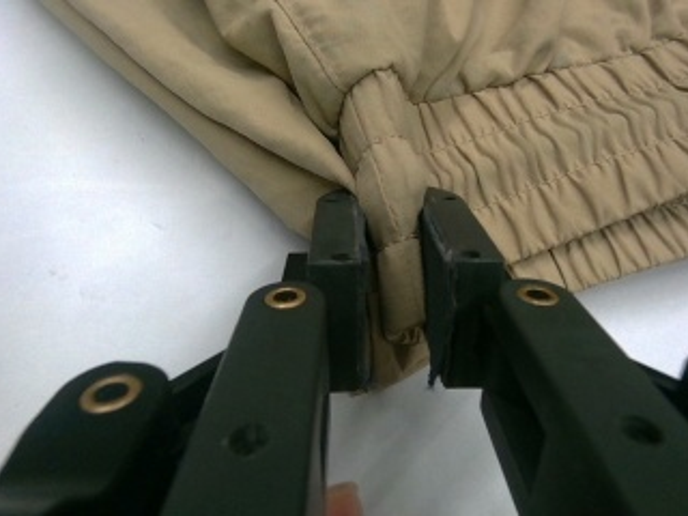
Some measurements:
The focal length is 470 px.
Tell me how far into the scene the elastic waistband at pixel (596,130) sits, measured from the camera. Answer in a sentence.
The depth is 0.110 metres.
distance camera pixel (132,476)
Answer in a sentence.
It's about 0.051 metres away.
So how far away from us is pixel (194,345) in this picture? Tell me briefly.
About 0.109 metres.
